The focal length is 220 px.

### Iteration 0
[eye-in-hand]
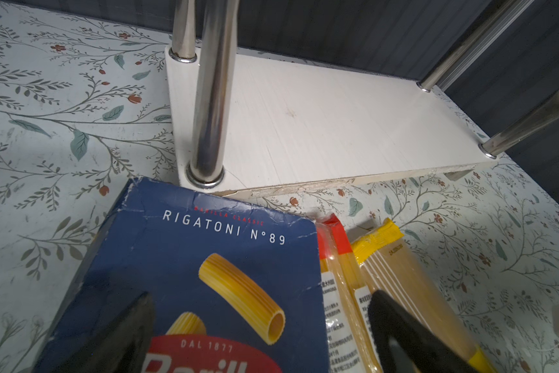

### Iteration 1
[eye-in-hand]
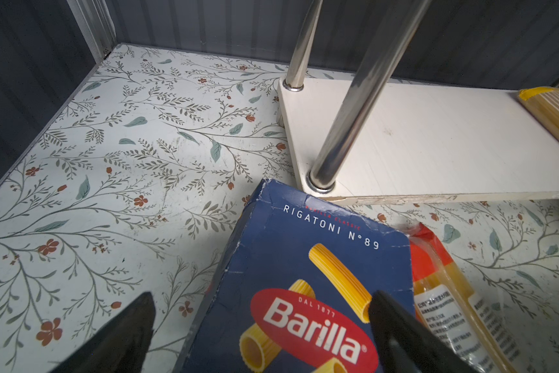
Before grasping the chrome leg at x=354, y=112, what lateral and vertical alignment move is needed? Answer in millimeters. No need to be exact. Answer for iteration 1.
right by 64 millimetres / up by 59 millimetres
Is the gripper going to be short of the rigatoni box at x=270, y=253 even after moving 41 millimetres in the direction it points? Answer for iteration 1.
yes
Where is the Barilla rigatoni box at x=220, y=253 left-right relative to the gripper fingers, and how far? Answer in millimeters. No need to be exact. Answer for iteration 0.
left by 26 millimetres
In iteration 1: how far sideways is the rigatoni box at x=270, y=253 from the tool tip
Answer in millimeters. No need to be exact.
right by 9 millimetres
